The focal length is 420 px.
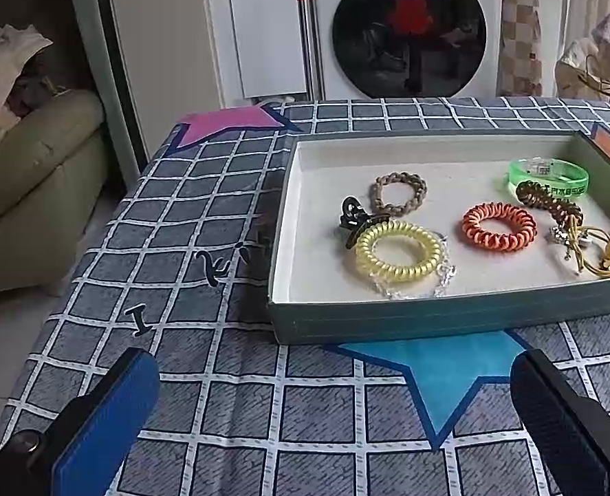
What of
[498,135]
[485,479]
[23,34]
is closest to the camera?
[485,479]

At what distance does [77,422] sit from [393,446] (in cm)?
15.7

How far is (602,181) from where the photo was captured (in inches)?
12.50

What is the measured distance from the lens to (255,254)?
0.312 meters

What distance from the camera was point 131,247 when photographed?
0.341 metres

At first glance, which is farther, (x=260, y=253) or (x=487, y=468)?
(x=260, y=253)

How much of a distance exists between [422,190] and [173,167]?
267 mm

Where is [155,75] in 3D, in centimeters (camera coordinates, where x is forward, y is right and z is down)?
(101.4, -40.5, -45.2)

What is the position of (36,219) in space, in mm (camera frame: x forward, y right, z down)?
(866, -643, -60)

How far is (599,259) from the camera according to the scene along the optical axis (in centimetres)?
25.9

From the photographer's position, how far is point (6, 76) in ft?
2.787

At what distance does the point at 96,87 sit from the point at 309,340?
1.121 m

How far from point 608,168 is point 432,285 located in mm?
221

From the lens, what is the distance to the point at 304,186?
37.6cm

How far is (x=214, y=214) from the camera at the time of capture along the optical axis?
363mm

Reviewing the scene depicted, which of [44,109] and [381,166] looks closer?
[381,166]

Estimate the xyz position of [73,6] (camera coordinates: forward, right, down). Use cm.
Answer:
(93.5, -67.6, -67.2)

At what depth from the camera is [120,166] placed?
1.231 m

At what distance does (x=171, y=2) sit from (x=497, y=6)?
986 millimetres

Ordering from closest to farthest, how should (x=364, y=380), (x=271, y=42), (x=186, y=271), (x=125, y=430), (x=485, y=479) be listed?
(x=125, y=430), (x=485, y=479), (x=364, y=380), (x=186, y=271), (x=271, y=42)

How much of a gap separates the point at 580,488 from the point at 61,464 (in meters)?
0.100

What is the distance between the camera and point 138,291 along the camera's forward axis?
0.988 ft

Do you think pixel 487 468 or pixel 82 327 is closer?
pixel 487 468
